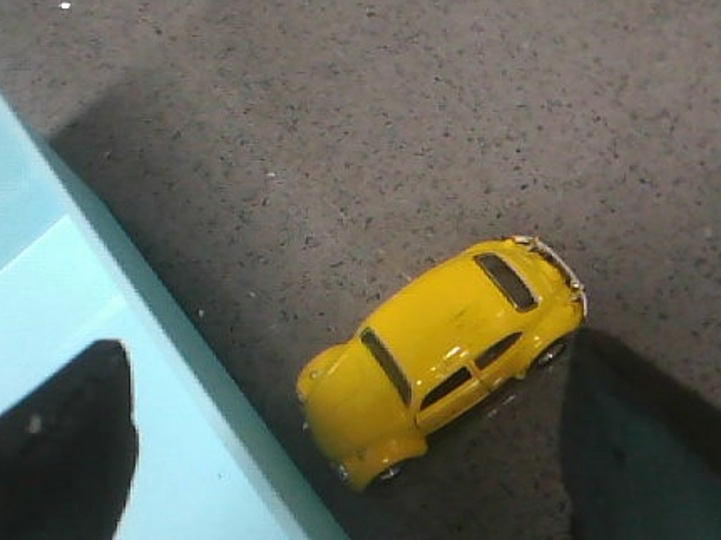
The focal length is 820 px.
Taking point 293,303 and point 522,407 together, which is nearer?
point 522,407

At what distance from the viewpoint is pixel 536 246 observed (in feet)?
0.992

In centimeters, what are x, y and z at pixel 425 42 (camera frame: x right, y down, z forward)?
(2.9, -10.2, 36.4)

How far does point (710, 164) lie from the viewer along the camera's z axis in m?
0.310

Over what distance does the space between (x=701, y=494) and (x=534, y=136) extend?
0.266 m

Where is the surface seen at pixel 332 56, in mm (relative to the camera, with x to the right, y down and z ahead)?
(-13, -99, 374)

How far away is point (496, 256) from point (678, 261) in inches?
2.66

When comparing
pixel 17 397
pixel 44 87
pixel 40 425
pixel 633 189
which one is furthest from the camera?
pixel 44 87

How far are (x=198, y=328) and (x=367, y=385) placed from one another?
0.088 metres

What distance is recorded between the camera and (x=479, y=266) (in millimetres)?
281

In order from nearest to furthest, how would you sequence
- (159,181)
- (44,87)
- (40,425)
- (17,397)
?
1. (40,425)
2. (17,397)
3. (159,181)
4. (44,87)

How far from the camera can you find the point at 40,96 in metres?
0.410

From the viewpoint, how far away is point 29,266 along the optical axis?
36.4 cm

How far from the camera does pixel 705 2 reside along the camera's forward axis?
33.8 cm

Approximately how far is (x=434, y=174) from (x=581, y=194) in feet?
0.192

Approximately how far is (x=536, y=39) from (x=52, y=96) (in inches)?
9.37

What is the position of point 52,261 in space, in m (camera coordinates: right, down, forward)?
(-0.135, -0.004, 0.361)

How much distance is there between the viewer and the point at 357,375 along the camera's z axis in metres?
0.281

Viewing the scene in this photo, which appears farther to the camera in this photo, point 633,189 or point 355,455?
point 633,189

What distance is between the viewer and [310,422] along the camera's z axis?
294 mm

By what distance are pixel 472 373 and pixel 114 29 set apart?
0.269 metres

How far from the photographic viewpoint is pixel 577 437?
11.1 cm

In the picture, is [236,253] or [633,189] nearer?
[633,189]
